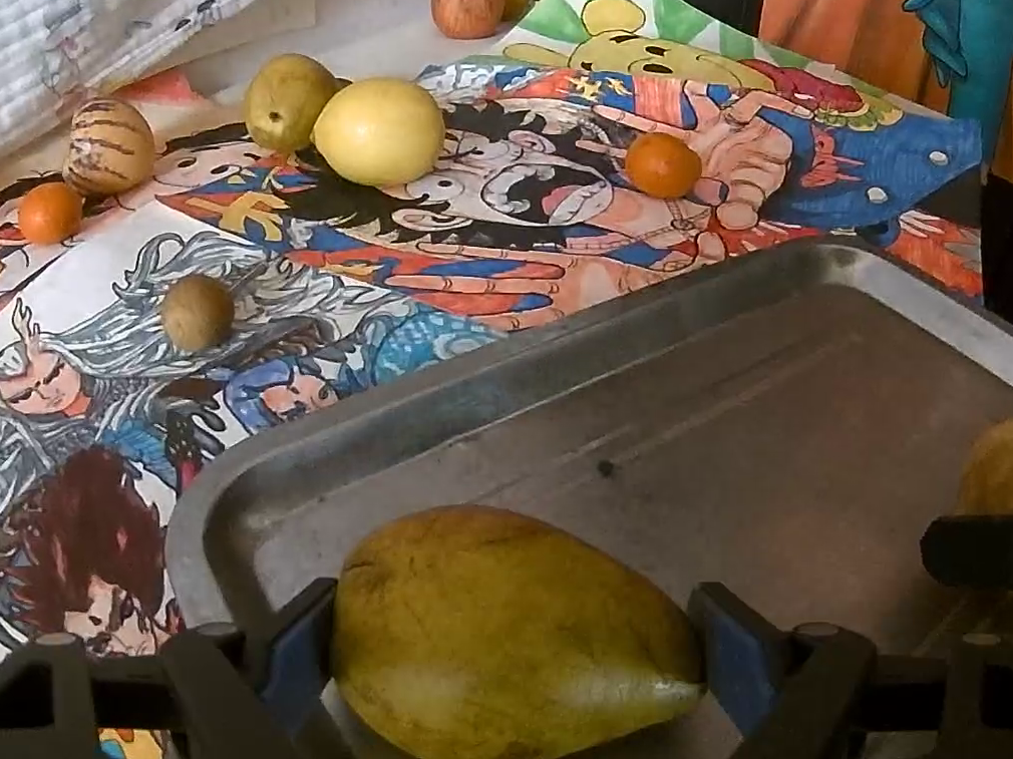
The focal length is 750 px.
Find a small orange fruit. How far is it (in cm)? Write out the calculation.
Position in the image: (664, 168)
Edge pixels: (635, 139), (688, 193)
Size in pixels = sqrt((688 - 635)**2 + (193 - 139)**2) = 76 px
True size ~ 3.7 cm
Distance = focal length * true size / size in pixels = 750 * 3.7 / 76 = 36.5 cm
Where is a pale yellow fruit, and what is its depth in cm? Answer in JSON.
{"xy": [380, 132], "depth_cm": 32.6}
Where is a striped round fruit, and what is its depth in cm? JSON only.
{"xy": [112, 141], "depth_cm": 32.0}
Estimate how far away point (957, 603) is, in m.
0.183
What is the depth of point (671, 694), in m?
0.125
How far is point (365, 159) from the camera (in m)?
0.331
